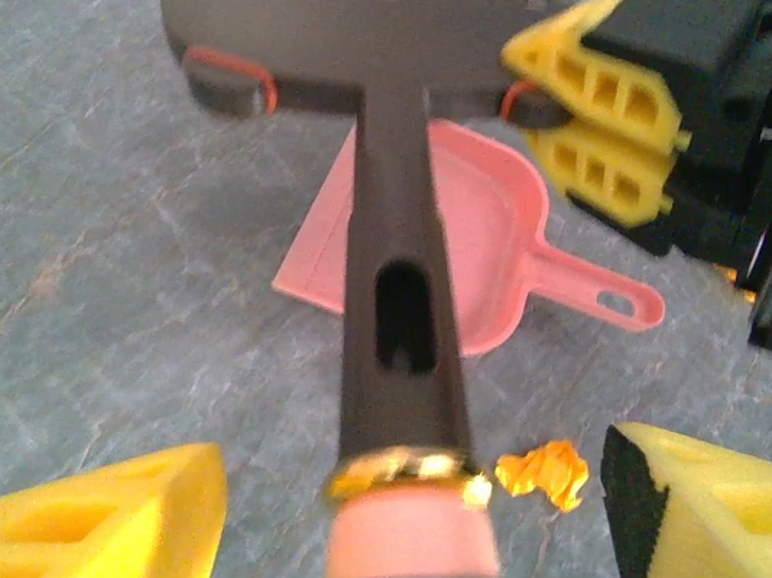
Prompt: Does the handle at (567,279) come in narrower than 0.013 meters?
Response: No.

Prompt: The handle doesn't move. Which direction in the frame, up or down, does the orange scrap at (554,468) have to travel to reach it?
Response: Up.

